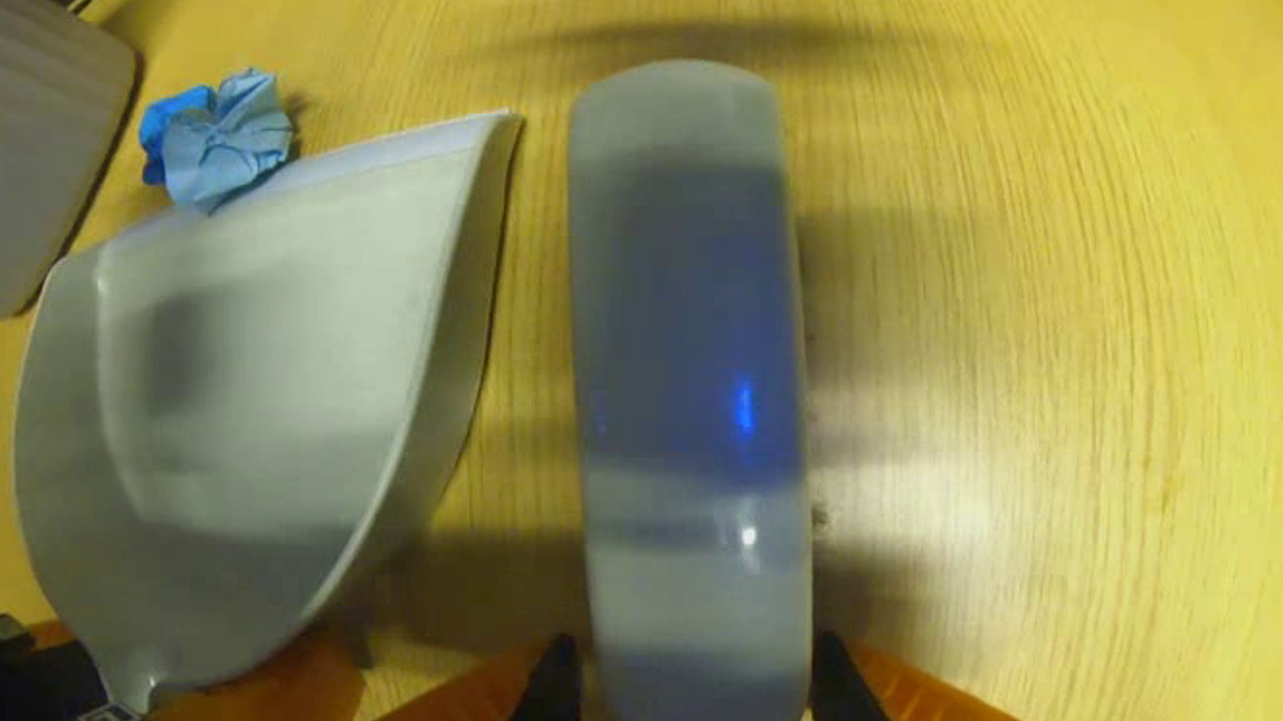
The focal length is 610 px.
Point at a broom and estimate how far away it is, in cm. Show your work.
Location: (685, 485)
Edges: (585, 572), (812, 559)
Apparent size = √((812 - 585)² + (572 - 559)²) = 227 px
True size ≈ 4.2 cm
Depth = focal length × true size / apparent size = 610 × 4.2 / 227 = 11.3 cm
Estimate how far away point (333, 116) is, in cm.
14.5
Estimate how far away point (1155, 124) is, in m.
0.12
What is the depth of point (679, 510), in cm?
10.4
